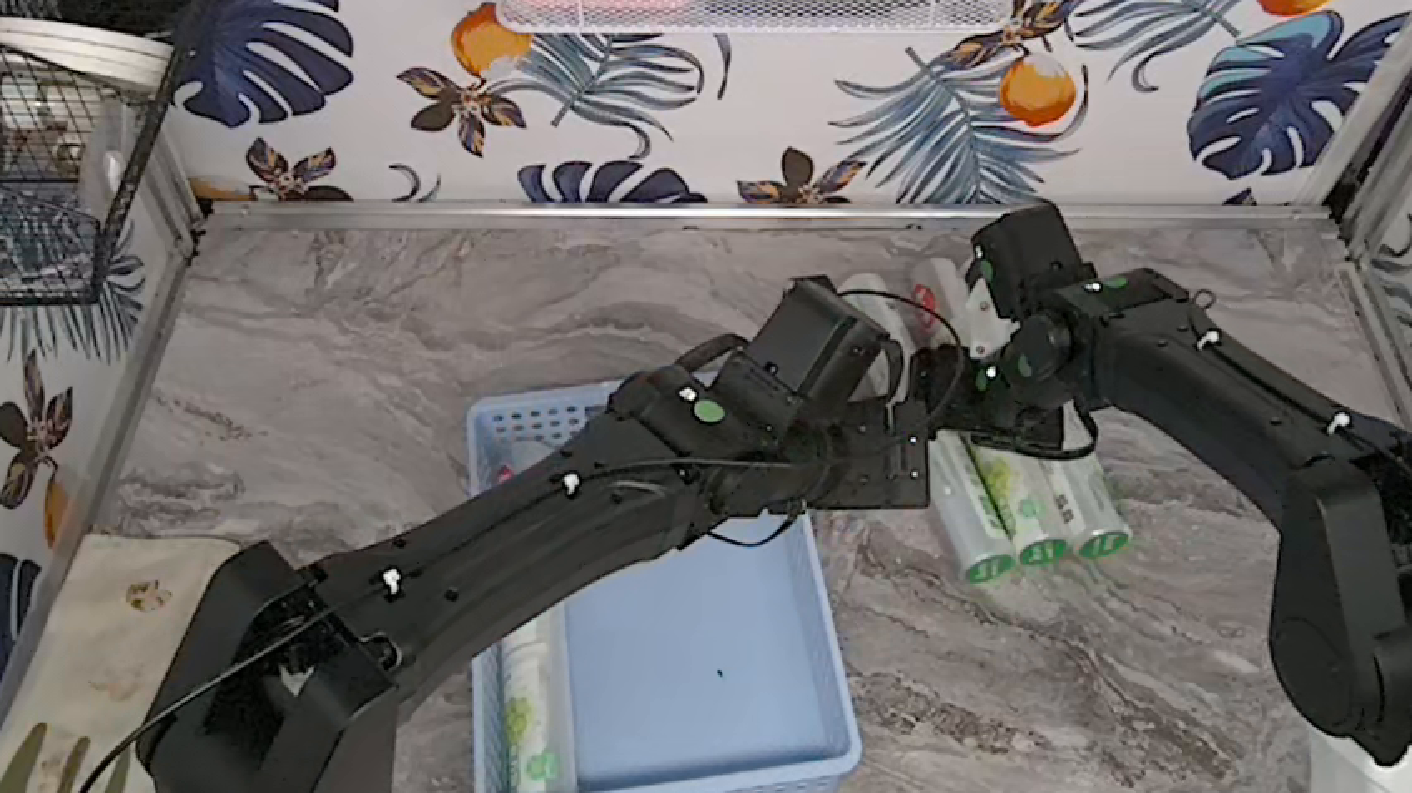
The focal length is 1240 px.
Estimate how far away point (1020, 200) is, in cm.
128.4
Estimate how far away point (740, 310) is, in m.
1.16
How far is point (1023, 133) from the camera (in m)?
1.21
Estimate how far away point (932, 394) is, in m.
0.92
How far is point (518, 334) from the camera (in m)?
1.15
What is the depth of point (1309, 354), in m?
1.14
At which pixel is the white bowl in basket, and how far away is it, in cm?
(70, 60), 80.2 cm
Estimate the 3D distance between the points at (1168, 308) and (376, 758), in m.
0.50
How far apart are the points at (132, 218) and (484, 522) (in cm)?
82.1
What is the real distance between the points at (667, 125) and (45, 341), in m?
0.59
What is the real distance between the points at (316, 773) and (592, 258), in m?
0.79
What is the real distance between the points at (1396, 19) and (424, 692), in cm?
104.2
